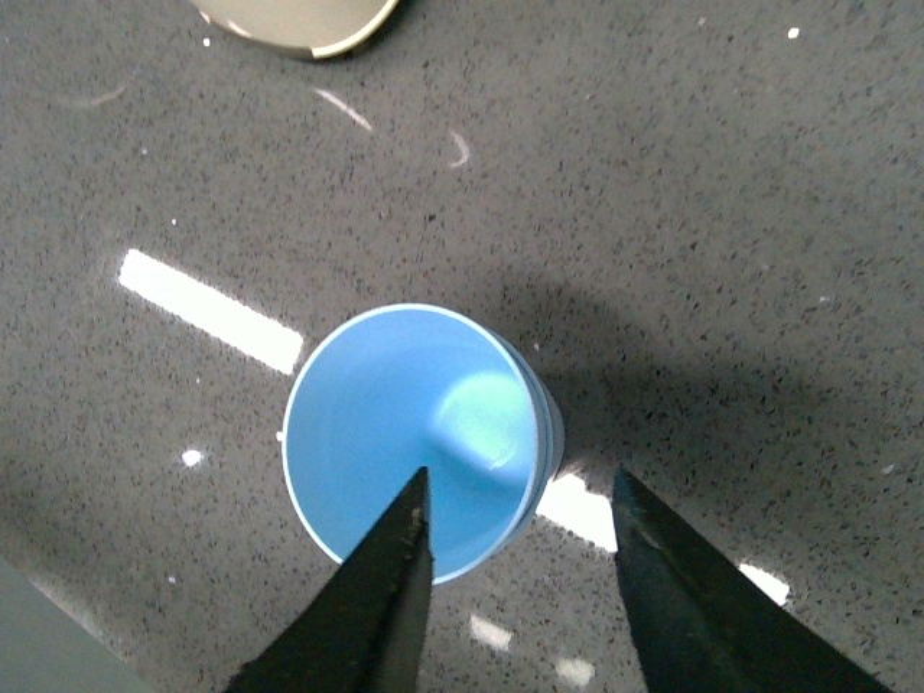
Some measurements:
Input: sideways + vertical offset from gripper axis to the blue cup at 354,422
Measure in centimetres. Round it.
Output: 5 centimetres to the left; 5 centimetres down.
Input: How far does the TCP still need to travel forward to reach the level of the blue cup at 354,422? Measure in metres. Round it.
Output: 0.08 metres.
